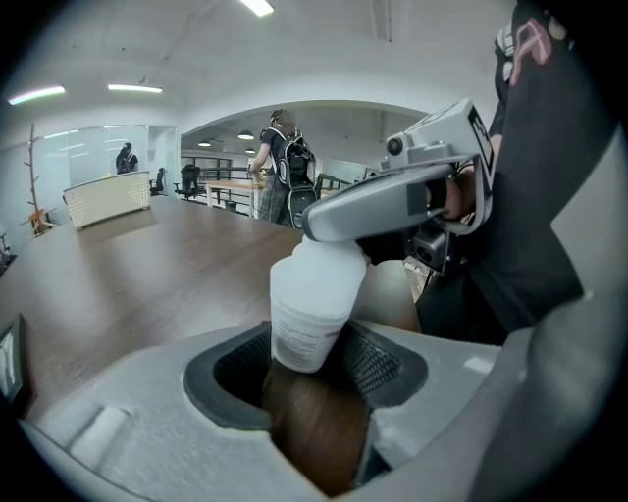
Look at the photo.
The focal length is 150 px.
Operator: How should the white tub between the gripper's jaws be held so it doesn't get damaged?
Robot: Gently, around its sides.
Operator: Tell me the depth offset from the white cylindrical cotton swab container at [312, 304] to pixel [212, 229].
Robot: about 21.3 centimetres
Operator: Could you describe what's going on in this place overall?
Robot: This looks like an indoor workspace with a dark wooden table, white walls and strip lights on the ceiling. A person in dark clothing is close by on the right with a grey gripper device, and a white tub is held near the middle. Farther back, someone wearing a backpack stands near another table.
Operator: am i right that pixel [436, 261] is further from camera than pixel [249, 330]
Write 1 for yes and 0 for no.
Robot: 1
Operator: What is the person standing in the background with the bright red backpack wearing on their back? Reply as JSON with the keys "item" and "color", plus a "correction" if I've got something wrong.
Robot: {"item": "backpack", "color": "black", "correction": "The backpack is mostly black, not bright red."}
